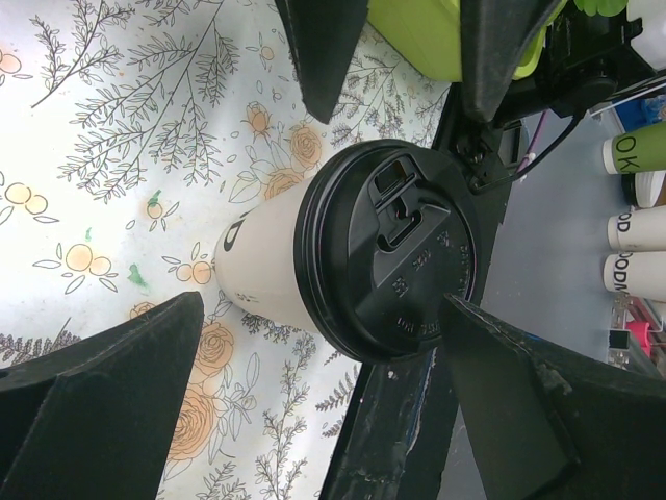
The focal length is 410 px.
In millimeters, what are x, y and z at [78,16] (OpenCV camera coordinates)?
(-121, -117, 199)

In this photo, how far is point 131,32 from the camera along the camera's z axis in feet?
0.702

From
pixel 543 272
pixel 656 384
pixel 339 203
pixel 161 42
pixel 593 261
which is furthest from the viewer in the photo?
pixel 593 261

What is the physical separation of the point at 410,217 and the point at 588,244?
1.970ft

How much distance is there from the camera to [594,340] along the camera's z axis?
0.615 meters

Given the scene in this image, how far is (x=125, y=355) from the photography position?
93mm

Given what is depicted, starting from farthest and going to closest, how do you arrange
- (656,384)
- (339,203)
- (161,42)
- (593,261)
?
(593,261) → (161,42) → (339,203) → (656,384)

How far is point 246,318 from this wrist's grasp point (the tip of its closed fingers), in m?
0.108

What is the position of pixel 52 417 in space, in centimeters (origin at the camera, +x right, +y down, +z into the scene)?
(-4.6, 2.8, 6.9)

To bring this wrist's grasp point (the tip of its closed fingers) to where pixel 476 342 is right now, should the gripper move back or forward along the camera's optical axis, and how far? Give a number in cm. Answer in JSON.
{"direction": "back", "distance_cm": 3.5}

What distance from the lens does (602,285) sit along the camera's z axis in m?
0.651

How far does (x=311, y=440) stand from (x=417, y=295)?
161 millimetres

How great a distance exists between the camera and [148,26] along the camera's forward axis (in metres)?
0.220

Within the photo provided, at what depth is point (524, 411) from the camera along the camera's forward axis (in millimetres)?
88

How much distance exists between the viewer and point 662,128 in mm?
635

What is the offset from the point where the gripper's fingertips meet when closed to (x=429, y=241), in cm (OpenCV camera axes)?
(4.2, -2.3, 1.1)

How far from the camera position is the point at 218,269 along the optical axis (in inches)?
8.99

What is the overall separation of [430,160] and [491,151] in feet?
1.046

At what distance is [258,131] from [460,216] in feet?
0.480

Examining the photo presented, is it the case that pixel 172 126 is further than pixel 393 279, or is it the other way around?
pixel 172 126

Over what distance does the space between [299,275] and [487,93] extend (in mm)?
84

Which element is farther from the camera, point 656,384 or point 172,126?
point 172,126

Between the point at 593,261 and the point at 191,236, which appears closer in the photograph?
the point at 191,236

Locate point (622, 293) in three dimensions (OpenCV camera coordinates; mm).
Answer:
(486, 64, 657)

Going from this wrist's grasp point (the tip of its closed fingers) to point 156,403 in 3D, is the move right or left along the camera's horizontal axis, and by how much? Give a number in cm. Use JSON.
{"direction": "left", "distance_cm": 4.5}

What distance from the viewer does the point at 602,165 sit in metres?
0.688

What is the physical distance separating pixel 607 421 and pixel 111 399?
93mm
